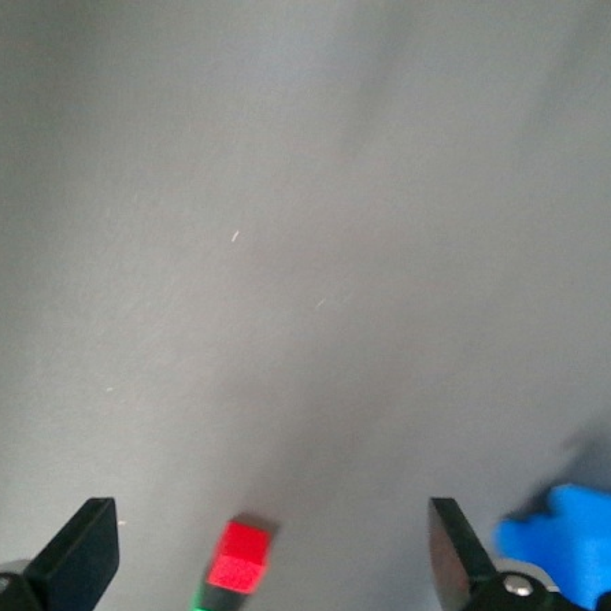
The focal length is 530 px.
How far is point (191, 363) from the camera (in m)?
0.36
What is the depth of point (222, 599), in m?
0.44
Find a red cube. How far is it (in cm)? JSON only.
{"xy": [240, 562], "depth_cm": 38.9}
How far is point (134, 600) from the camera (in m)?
0.45
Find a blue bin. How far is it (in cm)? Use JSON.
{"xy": [602, 541], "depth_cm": 32.7}
